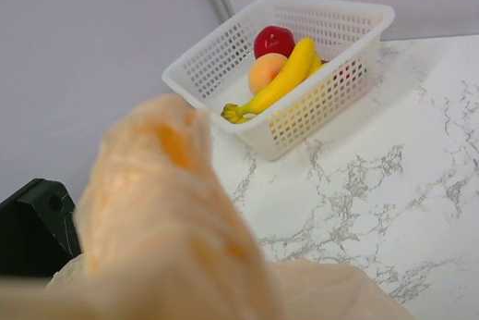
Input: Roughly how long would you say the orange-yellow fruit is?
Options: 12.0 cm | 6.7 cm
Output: 6.7 cm
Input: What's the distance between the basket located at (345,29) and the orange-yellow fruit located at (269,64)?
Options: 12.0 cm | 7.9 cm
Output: 12.0 cm
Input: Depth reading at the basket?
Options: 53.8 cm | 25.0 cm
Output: 53.8 cm
